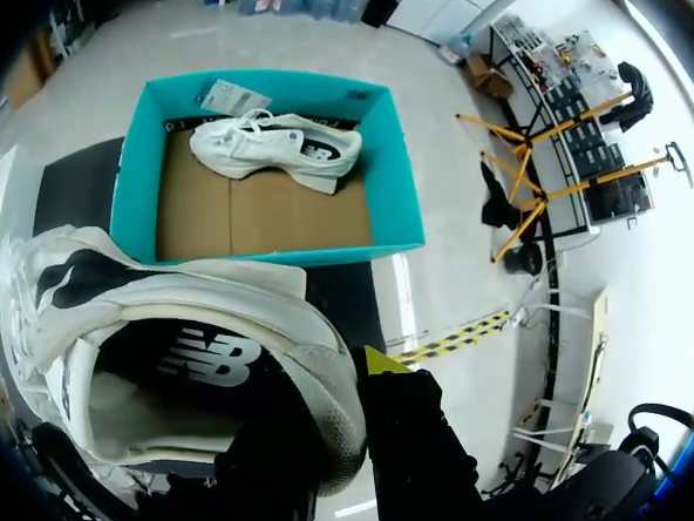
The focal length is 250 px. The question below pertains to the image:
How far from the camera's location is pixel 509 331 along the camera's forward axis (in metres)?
1.704

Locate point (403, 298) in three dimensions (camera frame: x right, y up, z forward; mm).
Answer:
(325, -218, 1387)

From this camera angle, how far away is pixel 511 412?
65.94 inches

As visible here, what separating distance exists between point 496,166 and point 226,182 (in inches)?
90.06

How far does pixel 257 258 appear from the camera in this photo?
24.9 centimetres

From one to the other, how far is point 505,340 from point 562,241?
4.298 ft

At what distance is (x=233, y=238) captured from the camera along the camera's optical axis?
0.378 m

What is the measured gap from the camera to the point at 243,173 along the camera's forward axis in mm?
380

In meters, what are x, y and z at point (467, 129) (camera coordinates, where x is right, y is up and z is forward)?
(1.062, 1.158, 1.795)

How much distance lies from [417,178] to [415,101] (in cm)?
73.5

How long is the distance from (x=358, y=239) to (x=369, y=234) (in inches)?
1.06

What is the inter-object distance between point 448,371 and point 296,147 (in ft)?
5.309

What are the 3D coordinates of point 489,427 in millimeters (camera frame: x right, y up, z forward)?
(1257, -1484, 1557)

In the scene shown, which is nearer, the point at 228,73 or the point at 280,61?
the point at 228,73

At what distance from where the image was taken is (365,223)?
1.515 feet

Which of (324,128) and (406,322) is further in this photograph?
(406,322)

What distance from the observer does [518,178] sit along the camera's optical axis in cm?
160.9

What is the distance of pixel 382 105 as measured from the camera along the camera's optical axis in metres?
0.369

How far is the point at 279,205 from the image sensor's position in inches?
16.24

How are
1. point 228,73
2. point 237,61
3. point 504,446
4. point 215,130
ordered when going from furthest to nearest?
1. point 504,446
2. point 237,61
3. point 215,130
4. point 228,73

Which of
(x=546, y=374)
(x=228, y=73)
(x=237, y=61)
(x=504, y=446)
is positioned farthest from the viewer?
(x=546, y=374)

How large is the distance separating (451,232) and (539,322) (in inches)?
60.97

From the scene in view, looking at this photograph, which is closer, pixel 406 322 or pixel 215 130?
pixel 215 130
